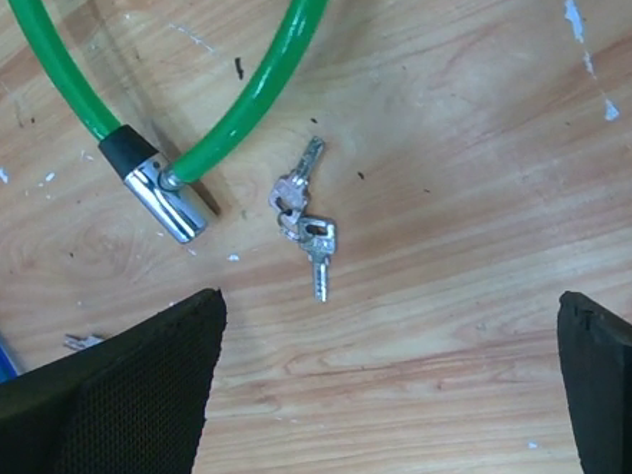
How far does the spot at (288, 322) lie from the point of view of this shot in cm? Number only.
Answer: 30.8
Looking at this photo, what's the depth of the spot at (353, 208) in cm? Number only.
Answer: 26.3
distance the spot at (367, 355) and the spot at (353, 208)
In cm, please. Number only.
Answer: 7.3
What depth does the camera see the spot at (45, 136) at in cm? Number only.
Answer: 35.4
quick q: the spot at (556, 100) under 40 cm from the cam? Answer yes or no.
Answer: Yes
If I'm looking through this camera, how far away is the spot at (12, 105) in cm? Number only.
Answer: 35.9
